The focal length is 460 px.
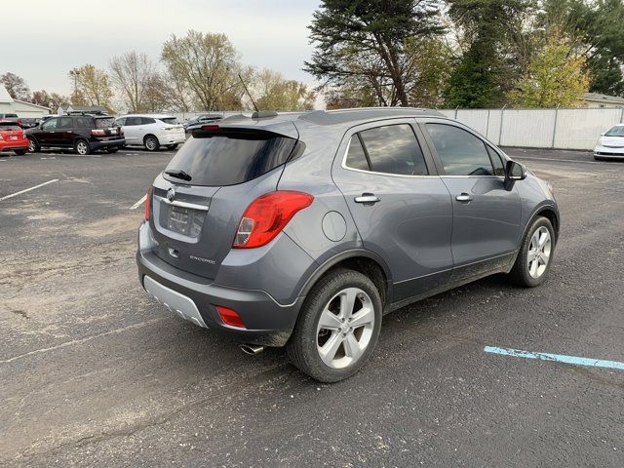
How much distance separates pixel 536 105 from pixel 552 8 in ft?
39.4

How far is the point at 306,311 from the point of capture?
109 inches

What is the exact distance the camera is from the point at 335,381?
9.84 ft

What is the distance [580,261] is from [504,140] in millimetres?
24916

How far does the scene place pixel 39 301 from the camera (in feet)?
14.3

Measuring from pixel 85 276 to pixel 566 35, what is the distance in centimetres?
3650

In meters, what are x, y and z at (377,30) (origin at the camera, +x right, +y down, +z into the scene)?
(4.61, -14.23, 32.38)

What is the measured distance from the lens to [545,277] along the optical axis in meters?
4.74

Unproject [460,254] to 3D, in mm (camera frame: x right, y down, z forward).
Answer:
(1176, 166, 3658)

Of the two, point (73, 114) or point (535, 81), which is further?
point (535, 81)

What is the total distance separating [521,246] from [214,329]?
3006 mm

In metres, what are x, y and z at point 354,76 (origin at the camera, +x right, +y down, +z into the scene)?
(3.31, -12.30, 36.12)

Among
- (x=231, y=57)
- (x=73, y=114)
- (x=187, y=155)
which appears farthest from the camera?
(x=231, y=57)

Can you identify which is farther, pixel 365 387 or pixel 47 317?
pixel 47 317

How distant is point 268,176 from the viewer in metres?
2.74

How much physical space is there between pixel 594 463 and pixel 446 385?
34.7 inches

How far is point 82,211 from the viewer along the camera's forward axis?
8461mm

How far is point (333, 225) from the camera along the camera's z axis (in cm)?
279

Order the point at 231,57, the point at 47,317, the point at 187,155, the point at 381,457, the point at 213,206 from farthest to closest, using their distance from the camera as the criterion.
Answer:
the point at 231,57 → the point at 47,317 → the point at 187,155 → the point at 213,206 → the point at 381,457

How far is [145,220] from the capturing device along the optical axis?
3615 millimetres

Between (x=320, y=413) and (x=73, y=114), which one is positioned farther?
(x=73, y=114)

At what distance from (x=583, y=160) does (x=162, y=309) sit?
65.8ft

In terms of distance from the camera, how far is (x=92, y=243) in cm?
638
